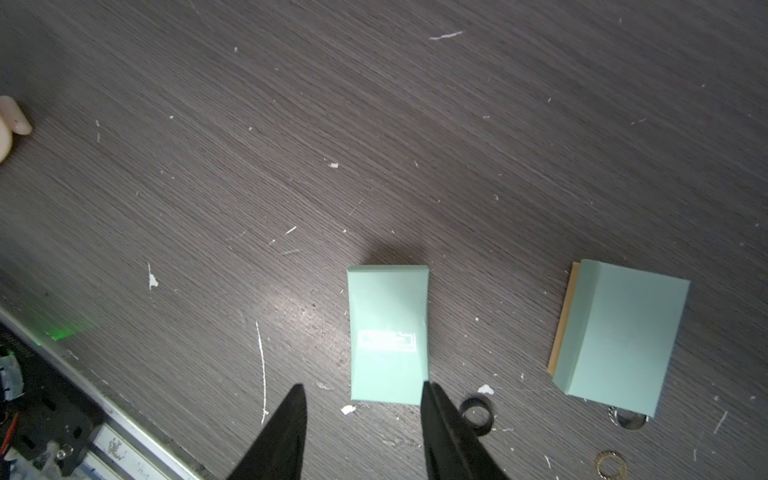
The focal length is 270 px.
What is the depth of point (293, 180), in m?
0.212
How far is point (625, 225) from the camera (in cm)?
18.3
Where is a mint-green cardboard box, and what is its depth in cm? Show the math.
Position in the image: (388, 289)
Edge pixels: (351, 334), (427, 335)
Span in the image = sqrt((427 - 351)^2 + (335 - 334)^2) = 76 px
Physical span ≈ 4.8 cm
Distance from the camera = focal length * physical span / span in the image = 270 * 4.8 / 76 = 17.1 cm
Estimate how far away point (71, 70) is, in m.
0.235
